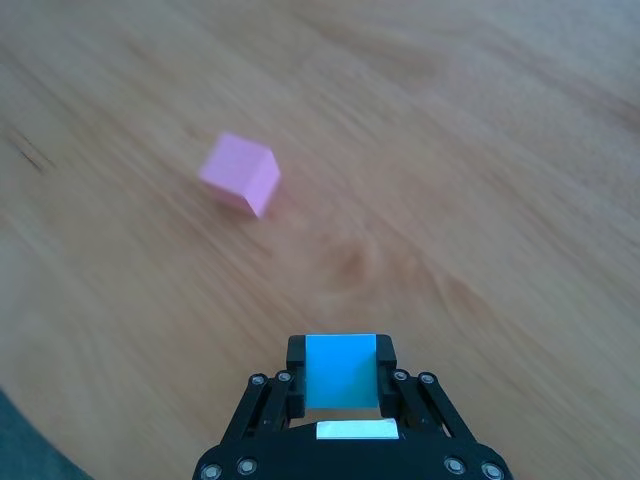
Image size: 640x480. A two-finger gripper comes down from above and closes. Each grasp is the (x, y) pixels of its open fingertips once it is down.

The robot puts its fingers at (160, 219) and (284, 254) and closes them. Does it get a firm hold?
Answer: No

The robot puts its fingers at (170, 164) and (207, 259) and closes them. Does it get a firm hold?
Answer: No

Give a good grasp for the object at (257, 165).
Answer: [[183, 172], [302, 211]]

